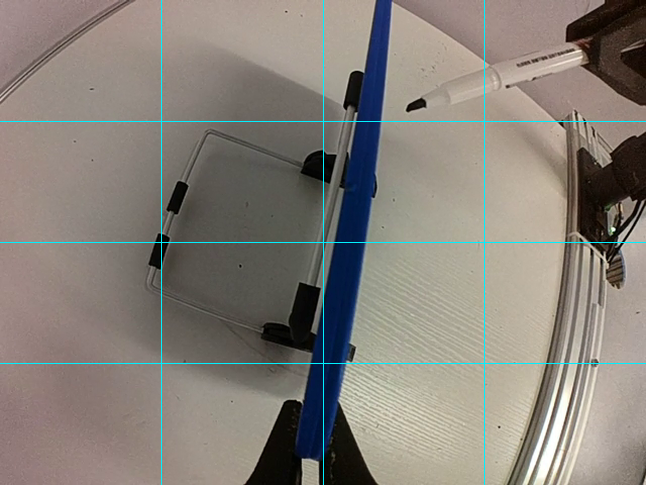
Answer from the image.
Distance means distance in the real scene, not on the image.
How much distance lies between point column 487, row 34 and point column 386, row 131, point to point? 0.355m.
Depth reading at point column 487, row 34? 0.494m.
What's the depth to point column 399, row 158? 0.367m.
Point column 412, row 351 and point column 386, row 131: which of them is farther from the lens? Point column 386, row 131.
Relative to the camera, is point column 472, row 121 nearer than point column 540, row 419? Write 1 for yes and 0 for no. 0
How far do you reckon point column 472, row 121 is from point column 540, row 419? 0.394m.
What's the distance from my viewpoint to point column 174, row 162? 0.299m.
